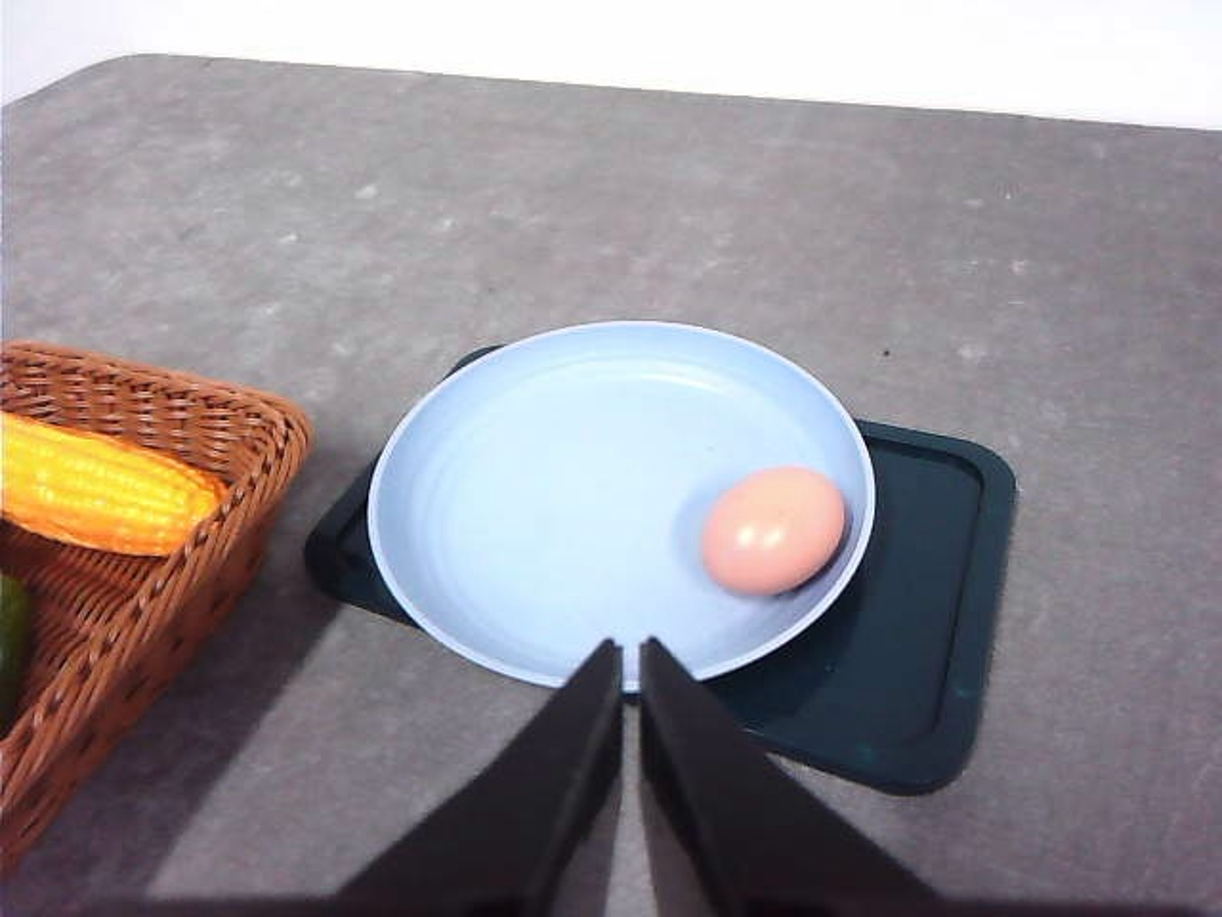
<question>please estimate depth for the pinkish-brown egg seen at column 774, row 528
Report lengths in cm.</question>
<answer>About 30.1cm.</answer>
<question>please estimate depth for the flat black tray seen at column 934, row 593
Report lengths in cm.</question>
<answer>About 32.4cm.</answer>
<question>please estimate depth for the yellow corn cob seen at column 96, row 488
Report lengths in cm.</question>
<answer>About 33.0cm.</answer>
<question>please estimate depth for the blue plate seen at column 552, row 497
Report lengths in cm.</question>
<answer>About 36.5cm.</answer>
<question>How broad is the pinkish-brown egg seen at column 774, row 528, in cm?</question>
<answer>Close to 5.0cm.</answer>
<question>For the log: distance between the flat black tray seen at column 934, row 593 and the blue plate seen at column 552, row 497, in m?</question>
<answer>They're about 0.156m apart.</answer>
